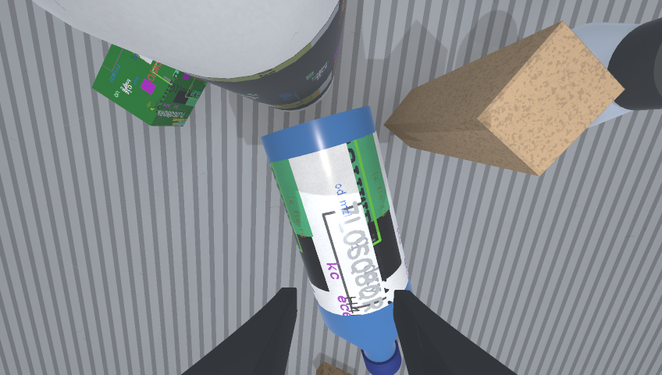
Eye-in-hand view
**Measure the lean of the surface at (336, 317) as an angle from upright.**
Approx. 54°

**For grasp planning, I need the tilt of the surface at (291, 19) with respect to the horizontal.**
Approx. 90°

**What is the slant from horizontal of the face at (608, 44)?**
Approx. 67°

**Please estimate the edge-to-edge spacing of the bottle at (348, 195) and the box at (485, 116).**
Approx. 1.4cm

